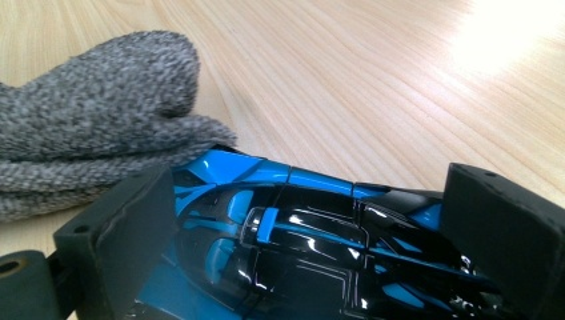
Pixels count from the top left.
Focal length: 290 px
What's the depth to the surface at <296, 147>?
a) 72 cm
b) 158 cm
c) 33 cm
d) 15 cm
d)
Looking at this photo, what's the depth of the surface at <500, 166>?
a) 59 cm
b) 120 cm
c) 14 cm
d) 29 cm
c)
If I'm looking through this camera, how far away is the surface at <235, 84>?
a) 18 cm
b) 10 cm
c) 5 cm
a)
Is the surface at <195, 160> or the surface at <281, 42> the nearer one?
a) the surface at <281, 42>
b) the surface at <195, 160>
b)
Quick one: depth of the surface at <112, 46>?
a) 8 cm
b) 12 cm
b)
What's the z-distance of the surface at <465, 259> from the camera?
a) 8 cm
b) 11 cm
a)
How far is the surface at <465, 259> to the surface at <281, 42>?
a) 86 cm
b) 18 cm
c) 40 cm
b)
